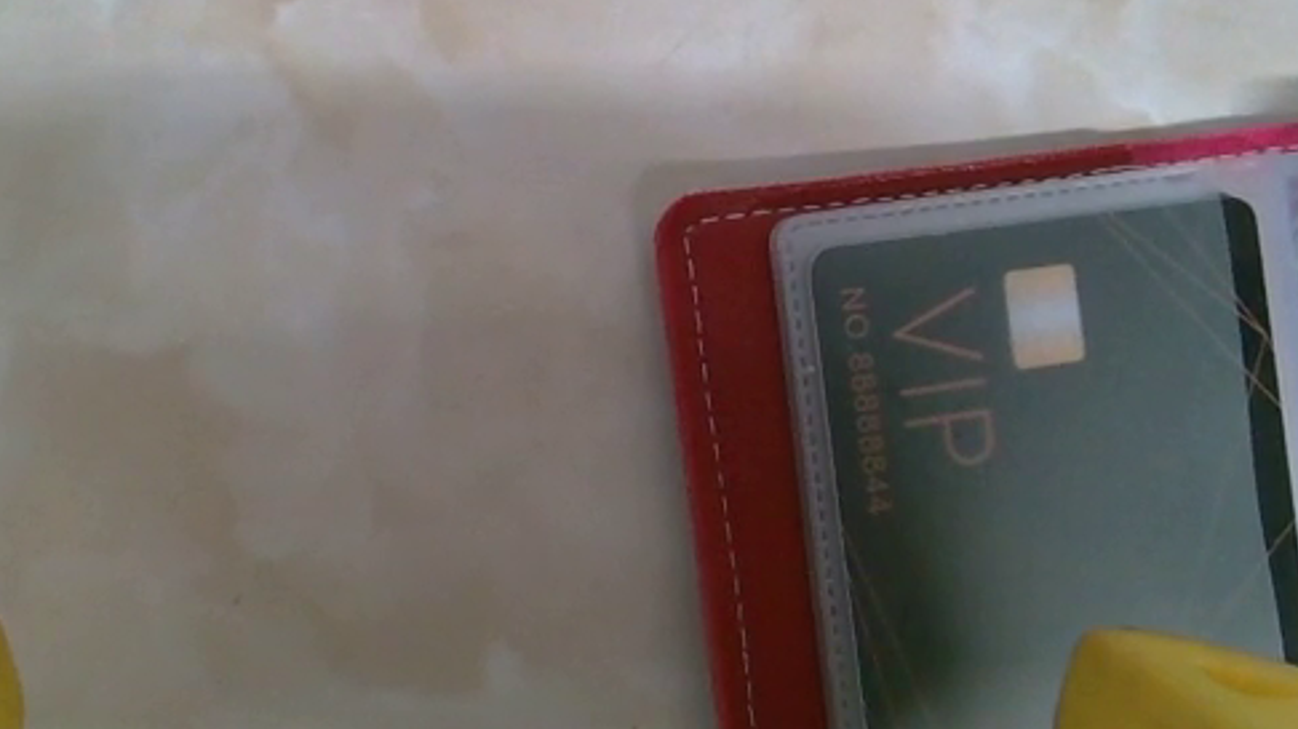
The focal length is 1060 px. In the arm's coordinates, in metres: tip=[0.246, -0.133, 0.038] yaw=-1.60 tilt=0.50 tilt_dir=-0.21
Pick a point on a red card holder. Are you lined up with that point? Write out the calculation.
Red card holder: pixel (717, 236)
Where the gripper would land: (513, 597)
Error right in the image ≈ 0.023 m
Error up in the image ≈ 0.043 m
Image right, in the arm's axes = (cos(yaw), sin(yaw)) = (cos(-1.60), sin(-1.60)) = (-0.029, -1.000)
Image up, in the arm's axes = (-sin(yaw), cos(yaw)) = (1.000, -0.029)
Move = error right × image right + error up × image up = 0.023 × (-0.029, -1.000) + 0.043 × (1.000, -0.029) = (0.042, -0.024) m
Goal = tip + move = (0.246, -0.133) + (0.042, -0.024) = (0.288, -0.157) m
Distance to move = √(0.042² + (-0.024)²) = 0.048 m
Lined up (within 0.02 m)? 0.048 ≥ 0.02, so no
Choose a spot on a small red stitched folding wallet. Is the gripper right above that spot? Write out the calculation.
Small red stitched folding wallet: pixel (1013, 404)
Where the gripper would land: (513, 597)
Error right in the image ≈ 0.055 m
Error up in the image ≈ 0.024 m
Image right, in the arm's axes = (cos(yaw), sin(yaw)) = (cos(-1.60), sin(-1.60)) = (-0.029, -1.000)
Image up, in the arm's axes = (-sin(yaw), cos(yaw)) = (1.000, -0.029)
Move = error right × image right + error up × image up = 0.055 × (-0.029, -1.000) + 0.024 × (1.000, -0.029) = (0.022, -0.056) m
Goal = tip + move = (0.246, -0.133) + (0.022, -0.056) = (0.268, -0.189) m
Distance to move = √(0.022² + (-0.056)²) = 0.060 m
Lined up (within 0.02 m)? 0.060 ≥ 0.02, so no
